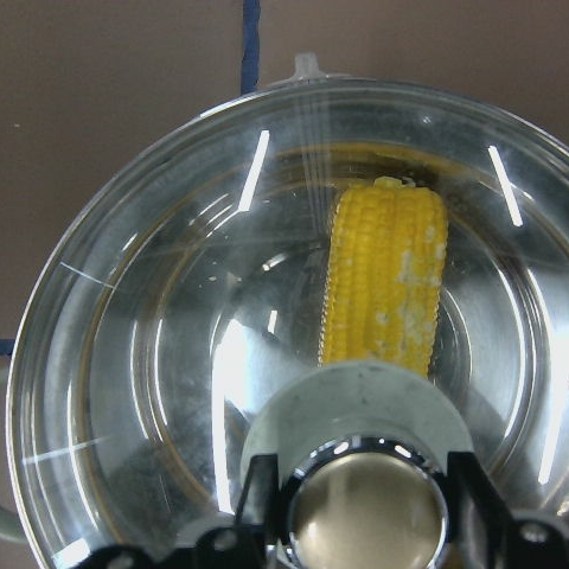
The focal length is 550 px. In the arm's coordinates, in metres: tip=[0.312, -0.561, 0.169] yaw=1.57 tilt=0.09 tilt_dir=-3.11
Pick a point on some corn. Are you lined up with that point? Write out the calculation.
Corn: at (388, 225)
Going straight down, the gripper lands at: (361, 483)
Gap right in the image ≈ 0.018 m
Gap up in the image ≈ 0.080 m
Image right, in the arm's axes = (cos(yaw), sin(yaw)) = (cos(1.57), sin(1.57)) = (0.001, 1.000)
Image up, in the arm's axes = (-sin(yaw), cos(yaw)) = (-1.000, 0.001)
Move = gap right × image right + gap up × image up = 0.018 × (0.001, 1.000) + 0.080 × (-1.000, 0.001) = (-0.080, 0.018) m
Target = tip + move = (0.312, -0.561) + (-0.080, 0.018) = (0.232, -0.543) m
Length of the move = √((-0.080)² + 0.018²) = 0.082 m
Lined up (within 0.02 m)? 0.082 ≥ 0.02, so no
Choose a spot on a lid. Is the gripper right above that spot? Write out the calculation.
Lid: at (174, 308)
Going straight down, the gripper lands at: (361, 483)
Gap right in the image ≈ -0.082 m
Gap up in the image ≈ 0.046 m
Image right, in the arm's axes = (cos(yaw), sin(yaw)) = (cos(1.57), sin(1.57)) = (0.001, 1.000)
Image up, in the arm's axes = (-sin(yaw), cos(yaw)) = (-1.000, 0.001)
Move = gap right × image right + gap up × image up = -0.082 × (0.001, 1.000) + 0.046 × (-1.000, 0.001) = (-0.046, -0.082) m
Target = tip + move = (0.312, -0.561) + (-0.046, -0.082) = (0.266, -0.643) m
Length of the move = √((-0.046)² + (-0.082)²) = 0.094 m
Lined up (within 0.02 m)? 0.094 ≥ 0.02, so no
